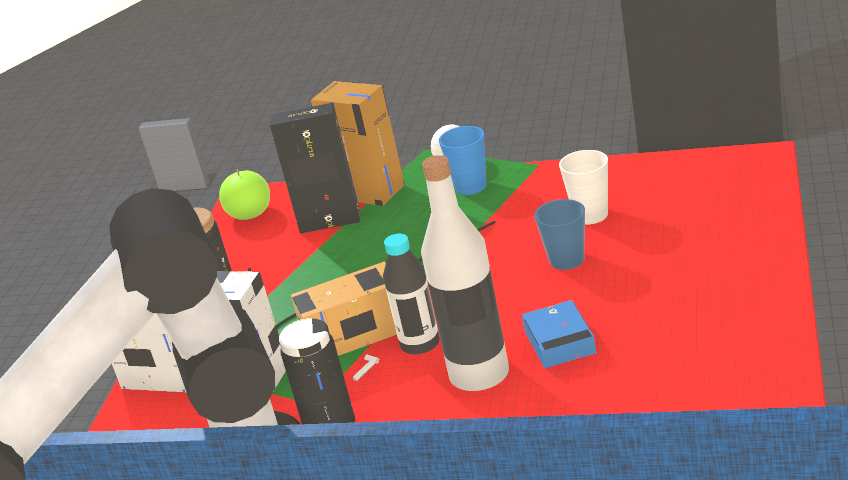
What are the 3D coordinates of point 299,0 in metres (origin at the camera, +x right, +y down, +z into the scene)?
(-0.493, -0.948, 5.346)

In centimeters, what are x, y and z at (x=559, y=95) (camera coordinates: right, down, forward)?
(42.3, -45.1, 421.5)

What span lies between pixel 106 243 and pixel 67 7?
6.007ft

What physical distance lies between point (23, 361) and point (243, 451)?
0.240 m

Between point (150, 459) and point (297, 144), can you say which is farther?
point (297, 144)

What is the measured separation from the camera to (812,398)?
1.523m

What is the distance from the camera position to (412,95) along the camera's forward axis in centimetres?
441.4

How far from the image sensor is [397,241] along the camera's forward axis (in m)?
1.671

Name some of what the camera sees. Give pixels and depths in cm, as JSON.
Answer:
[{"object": "cup", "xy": [587, 182], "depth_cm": 187.5}, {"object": "box", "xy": [559, 334], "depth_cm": 166.5}]

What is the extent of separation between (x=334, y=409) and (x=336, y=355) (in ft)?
0.217

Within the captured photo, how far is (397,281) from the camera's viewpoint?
1.678 meters

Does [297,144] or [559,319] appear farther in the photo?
[297,144]

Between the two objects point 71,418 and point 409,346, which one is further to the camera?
point 71,418

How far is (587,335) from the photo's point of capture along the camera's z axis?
65.07 inches

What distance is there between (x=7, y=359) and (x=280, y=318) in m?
1.892

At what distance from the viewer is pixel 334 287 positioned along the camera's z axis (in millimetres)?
1763

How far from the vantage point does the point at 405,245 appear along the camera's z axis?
166.8 cm

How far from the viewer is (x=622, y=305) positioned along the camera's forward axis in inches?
68.54
